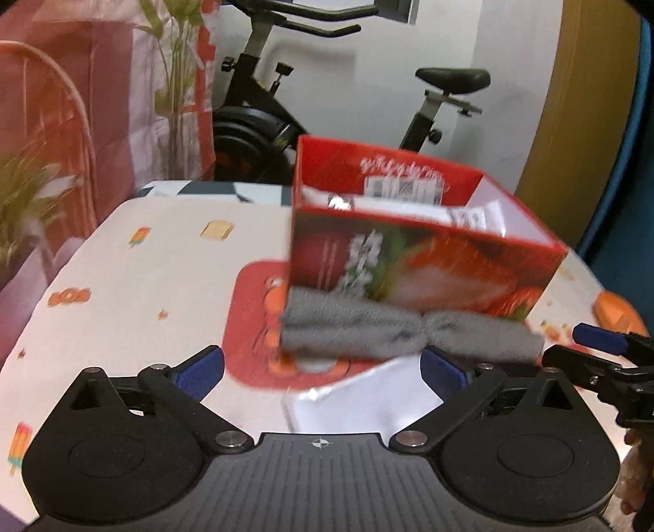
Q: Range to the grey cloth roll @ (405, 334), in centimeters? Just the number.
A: 28.2
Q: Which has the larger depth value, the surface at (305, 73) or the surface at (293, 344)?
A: surface at (305, 73)
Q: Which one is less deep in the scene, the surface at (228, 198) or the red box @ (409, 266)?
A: red box @ (409, 266)
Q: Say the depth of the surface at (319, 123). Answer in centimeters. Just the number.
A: 112.3
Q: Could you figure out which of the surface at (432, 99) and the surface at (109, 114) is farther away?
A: surface at (432, 99)
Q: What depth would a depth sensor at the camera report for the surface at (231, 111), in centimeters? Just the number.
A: 82.6
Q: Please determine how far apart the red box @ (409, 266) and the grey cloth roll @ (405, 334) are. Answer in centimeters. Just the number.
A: 6.6
